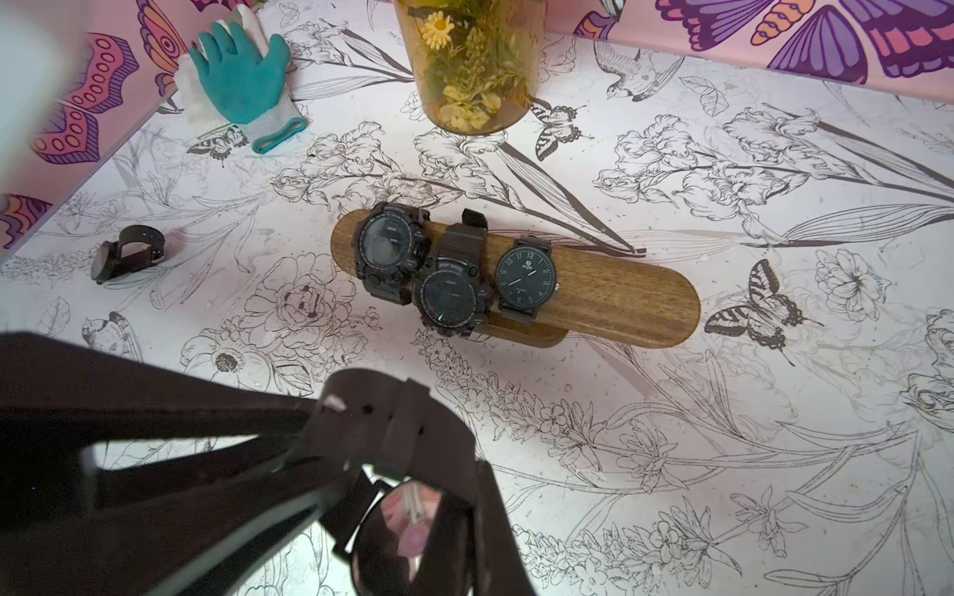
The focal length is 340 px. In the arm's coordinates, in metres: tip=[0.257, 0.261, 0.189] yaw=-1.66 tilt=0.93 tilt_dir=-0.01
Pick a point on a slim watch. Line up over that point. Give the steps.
Slim watch: at (526, 278)
Where the gripper would land: (496, 477)
Gap right in the image ≈ 0.027 m
Gap up in the image ≈ 0.108 m
Image right, in the arm's axes = (cos(yaw), sin(yaw)) = (cos(-1.66), sin(-1.66)) = (-0.089, -0.996)
Image up, in the arm's axes = (-sin(yaw), cos(yaw)) = (0.996, -0.089)
Move = gap right × image right + gap up × image up = 0.027 × (-0.089, -0.996) + 0.108 × (0.996, -0.089) = (0.105, -0.037) m
Target = tip + move = (0.257, 0.261) + (0.105, -0.037) = (0.362, 0.224) m
Distance to move = √(0.105² + (-0.037)²) = 0.111 m
Lined up before moving (within 0.02 m)? 0.111 ≥ 0.02, so no
